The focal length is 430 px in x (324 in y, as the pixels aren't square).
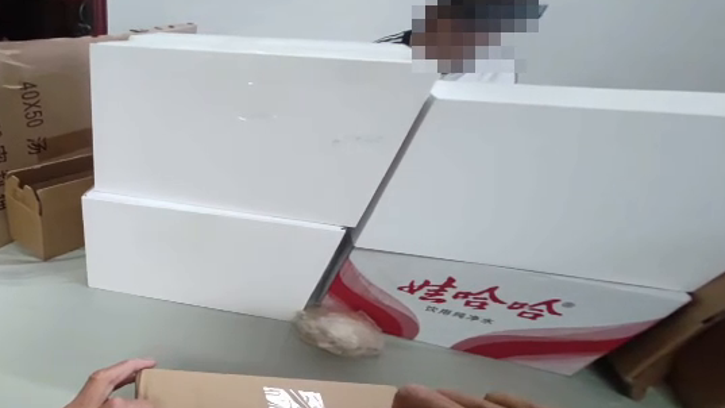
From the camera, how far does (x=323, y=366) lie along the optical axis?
0.59m

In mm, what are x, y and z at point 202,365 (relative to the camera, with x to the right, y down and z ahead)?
(-177, 267, 500)

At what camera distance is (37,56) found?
0.60 m

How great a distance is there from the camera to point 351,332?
593 mm

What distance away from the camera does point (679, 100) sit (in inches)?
24.39

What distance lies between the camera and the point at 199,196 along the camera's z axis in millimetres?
534

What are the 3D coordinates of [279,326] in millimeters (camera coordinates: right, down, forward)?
(-101, 233, 636)

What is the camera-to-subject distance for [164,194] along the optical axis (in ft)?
1.72

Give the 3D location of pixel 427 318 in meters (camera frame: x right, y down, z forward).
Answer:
(0.091, 0.211, 0.681)

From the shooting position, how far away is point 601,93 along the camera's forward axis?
0.60m

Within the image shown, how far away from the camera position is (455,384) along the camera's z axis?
64.6 centimetres

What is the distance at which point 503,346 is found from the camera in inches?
28.23
